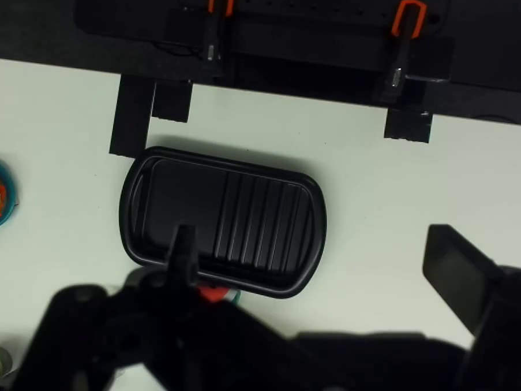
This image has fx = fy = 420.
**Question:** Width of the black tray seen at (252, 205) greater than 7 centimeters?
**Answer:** yes

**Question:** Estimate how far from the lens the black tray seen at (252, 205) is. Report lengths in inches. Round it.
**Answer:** I'd say 21 inches.

